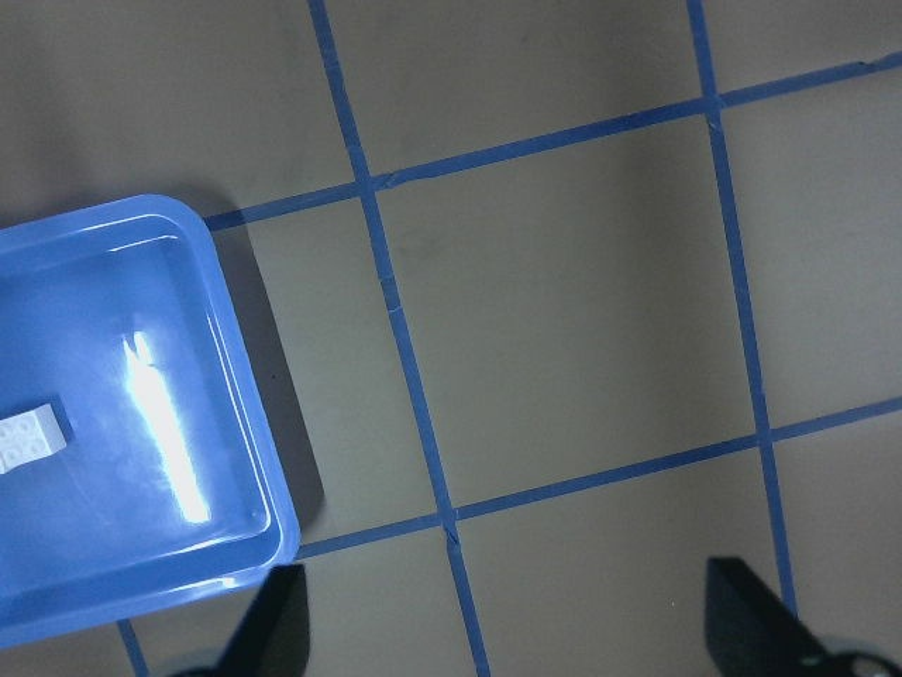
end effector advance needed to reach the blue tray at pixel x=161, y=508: 11 in
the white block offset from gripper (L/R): 11 in to the left
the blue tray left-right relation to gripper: left
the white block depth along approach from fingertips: 10 in
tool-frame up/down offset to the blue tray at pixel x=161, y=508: 4 in down
